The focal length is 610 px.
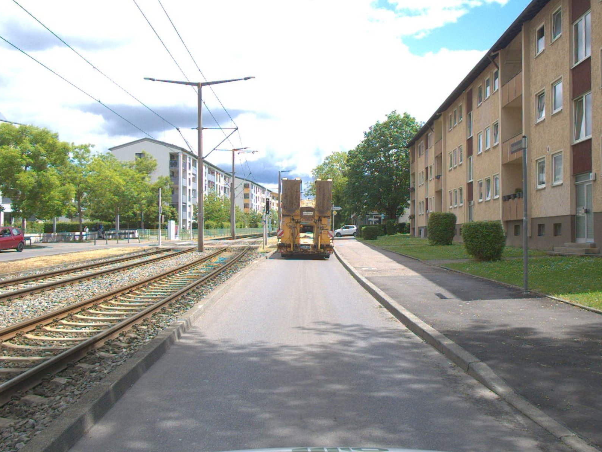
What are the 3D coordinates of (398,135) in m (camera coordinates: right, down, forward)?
(10.80, -9.52, 67.21)

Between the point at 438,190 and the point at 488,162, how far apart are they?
15323 mm

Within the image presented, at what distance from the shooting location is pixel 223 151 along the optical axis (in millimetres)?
36785

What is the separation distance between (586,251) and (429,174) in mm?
34888

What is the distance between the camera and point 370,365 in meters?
6.58

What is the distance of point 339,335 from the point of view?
328 inches

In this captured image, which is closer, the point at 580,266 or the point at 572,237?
the point at 580,266

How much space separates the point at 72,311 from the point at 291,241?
16622 millimetres

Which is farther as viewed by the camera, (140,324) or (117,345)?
(140,324)

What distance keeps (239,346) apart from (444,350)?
99.9 inches

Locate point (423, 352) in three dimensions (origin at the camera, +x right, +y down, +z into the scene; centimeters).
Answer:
(147, 144, 723)

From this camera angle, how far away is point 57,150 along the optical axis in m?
41.0

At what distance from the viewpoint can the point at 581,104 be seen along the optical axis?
74.9 feet

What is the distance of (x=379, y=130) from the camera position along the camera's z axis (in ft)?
230

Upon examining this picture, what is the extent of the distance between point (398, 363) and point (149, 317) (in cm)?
514

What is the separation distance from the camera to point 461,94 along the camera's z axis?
4121 cm

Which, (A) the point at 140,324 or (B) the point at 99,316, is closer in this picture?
(A) the point at 140,324

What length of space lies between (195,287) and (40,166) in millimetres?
31511

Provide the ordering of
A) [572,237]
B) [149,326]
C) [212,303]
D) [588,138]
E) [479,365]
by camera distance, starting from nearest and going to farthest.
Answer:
[479,365] → [149,326] → [212,303] → [588,138] → [572,237]

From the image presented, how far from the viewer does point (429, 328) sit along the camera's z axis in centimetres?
841

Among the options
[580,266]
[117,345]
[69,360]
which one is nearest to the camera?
[69,360]

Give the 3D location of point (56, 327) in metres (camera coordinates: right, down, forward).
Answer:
(-3.95, 1.55, 9.87)

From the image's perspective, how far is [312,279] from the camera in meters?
17.2
